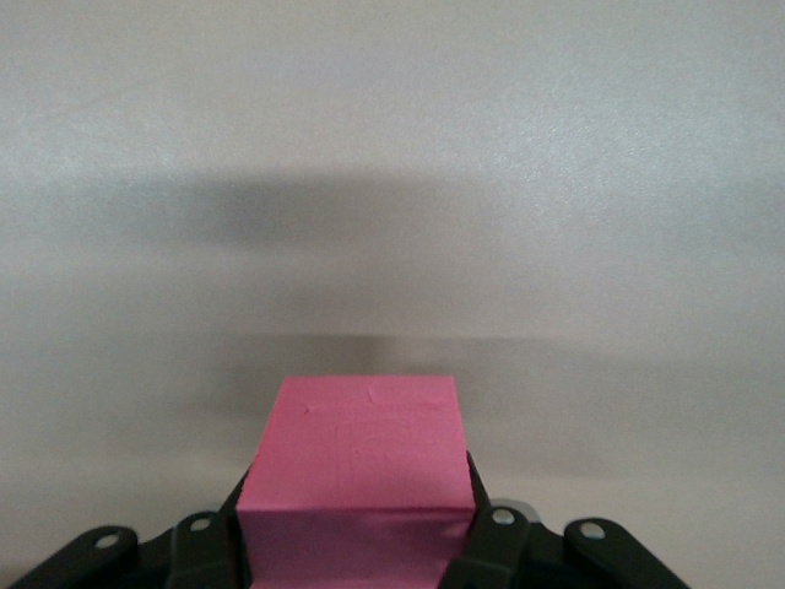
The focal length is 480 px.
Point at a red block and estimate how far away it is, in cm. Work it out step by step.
Location: (356, 502)
Edge pixels: (245, 482), (469, 482)
Span in pixels = 469 − 245 = 224 px
Real span ≈ 6.0 cm
Distance = focal length × real span / span in pixels = 480 × 6.0 / 224 = 12.9 cm
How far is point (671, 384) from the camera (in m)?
0.226
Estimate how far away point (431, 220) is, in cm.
21.5
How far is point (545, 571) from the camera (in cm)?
10.2
